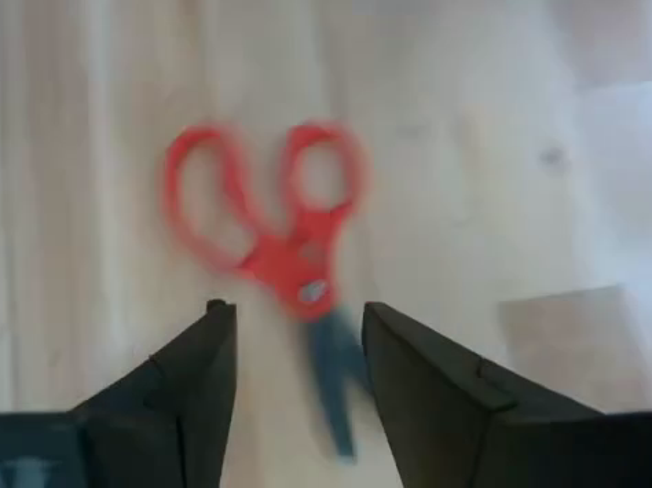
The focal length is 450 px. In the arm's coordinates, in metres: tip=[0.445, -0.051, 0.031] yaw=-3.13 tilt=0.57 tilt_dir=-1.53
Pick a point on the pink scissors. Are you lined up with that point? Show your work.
Pink scissors: pixel (286, 261)
Going straight down, the gripper lands at: (299, 328)
Offset right in the picture ≈ -0.005 m
Offset up in the picture ≈ 0.022 m
Picture right, in the arm's axes = (cos(yaw), sin(yaw)) = (cos(-3.13), sin(-3.13)) = (-1.000, -0.012)
Picture up, in the arm's axes = (-sin(yaw), cos(yaw)) = (0.012, -1.000)
Move = offset right × picture right + offset up × picture up = -0.005 × (-1.000, -0.012) + 0.022 × (0.012, -1.000) = (0.005, -0.022) m
Goal = tip + move = (0.445, -0.051) + (0.005, -0.022) = (0.450, -0.073) m
Length of the move = √(0.005² + (-0.022)²) = 0.023 m
Lined up (within 0.02 m)? 0.023 ≥ 0.02, so no
